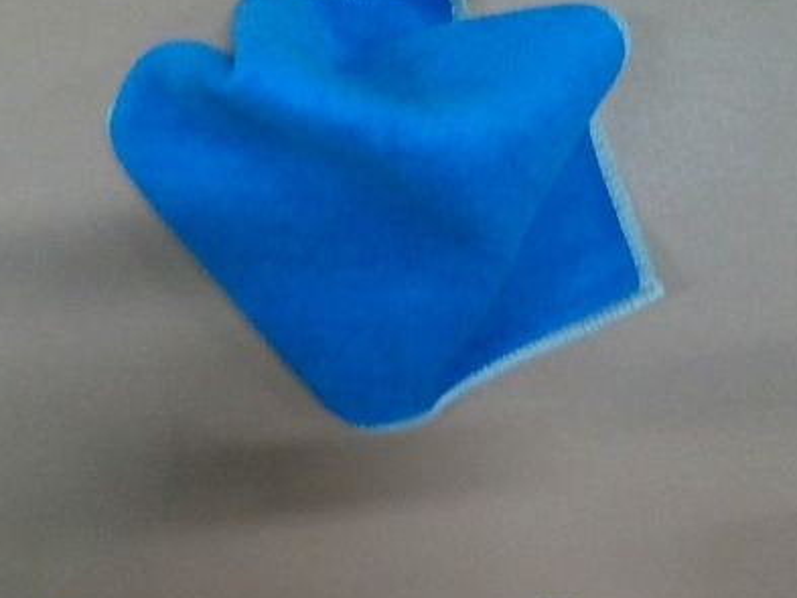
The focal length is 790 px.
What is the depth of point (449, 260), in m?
0.26
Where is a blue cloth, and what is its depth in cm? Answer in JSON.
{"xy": [390, 177], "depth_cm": 22.8}
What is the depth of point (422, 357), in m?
0.28
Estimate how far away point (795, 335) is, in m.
0.30
